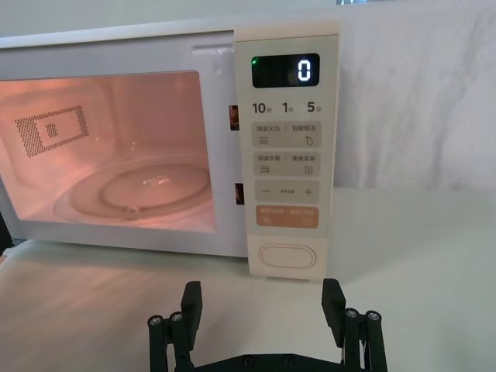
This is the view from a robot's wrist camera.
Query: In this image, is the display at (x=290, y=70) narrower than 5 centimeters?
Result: yes
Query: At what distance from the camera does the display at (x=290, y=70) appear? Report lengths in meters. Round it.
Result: approximately 0.24 meters
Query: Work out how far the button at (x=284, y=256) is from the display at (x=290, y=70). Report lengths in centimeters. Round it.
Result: approximately 18 centimeters
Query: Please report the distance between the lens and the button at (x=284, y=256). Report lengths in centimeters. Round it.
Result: approximately 31 centimeters
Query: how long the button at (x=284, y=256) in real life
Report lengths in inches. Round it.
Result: approximately 2 inches
